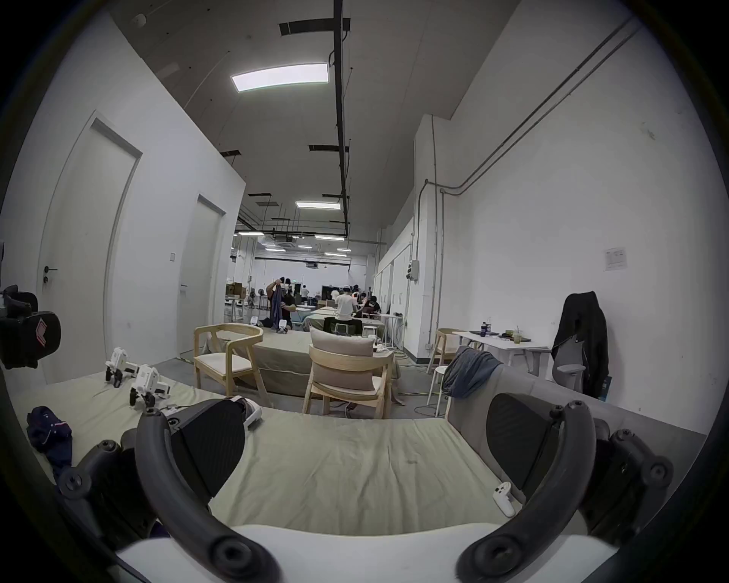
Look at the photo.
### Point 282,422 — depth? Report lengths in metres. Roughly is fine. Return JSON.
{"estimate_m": 0.8}

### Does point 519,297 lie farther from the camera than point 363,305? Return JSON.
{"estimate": false}

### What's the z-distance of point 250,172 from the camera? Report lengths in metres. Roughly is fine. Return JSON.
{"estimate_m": 6.4}

